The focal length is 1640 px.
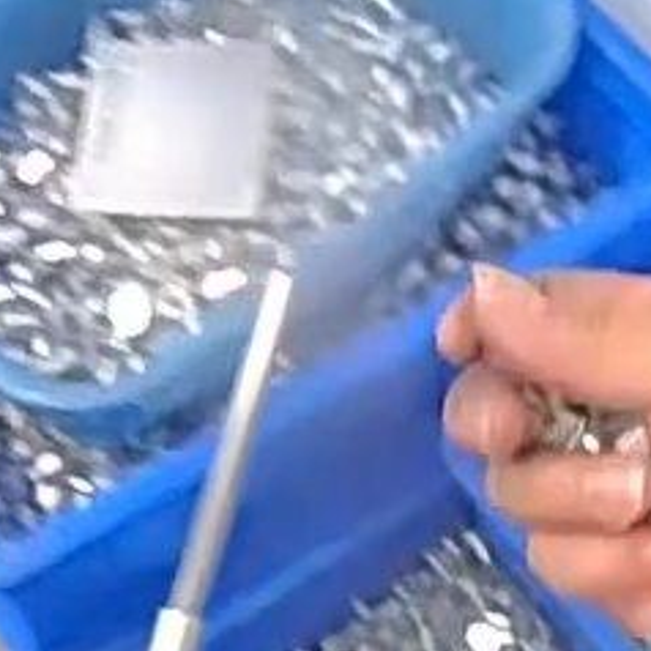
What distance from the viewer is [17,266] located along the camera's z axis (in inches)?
31.94

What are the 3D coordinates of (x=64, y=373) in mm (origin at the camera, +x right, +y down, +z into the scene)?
(-120, 22, 754)

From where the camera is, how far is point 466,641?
83.0 centimetres

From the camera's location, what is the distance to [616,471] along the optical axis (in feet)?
1.199

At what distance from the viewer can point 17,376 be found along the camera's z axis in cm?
75.9

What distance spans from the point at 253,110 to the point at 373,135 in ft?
0.200

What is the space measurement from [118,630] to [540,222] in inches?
11.65

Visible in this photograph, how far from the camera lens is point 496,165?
861 mm

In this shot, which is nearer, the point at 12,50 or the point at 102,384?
the point at 102,384

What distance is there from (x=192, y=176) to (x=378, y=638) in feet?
0.828

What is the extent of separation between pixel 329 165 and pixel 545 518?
452 mm

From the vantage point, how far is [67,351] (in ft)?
2.489

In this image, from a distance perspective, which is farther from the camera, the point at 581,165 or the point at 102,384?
the point at 581,165

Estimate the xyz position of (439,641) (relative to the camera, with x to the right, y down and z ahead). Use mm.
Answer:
(59, 163, 833)

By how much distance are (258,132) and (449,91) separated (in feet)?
0.357

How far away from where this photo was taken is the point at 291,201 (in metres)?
0.802

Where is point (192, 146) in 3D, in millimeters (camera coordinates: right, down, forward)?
(-65, -88, 816)

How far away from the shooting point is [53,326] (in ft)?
2.527

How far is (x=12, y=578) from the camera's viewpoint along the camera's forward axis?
676 mm

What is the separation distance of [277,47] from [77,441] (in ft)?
0.751
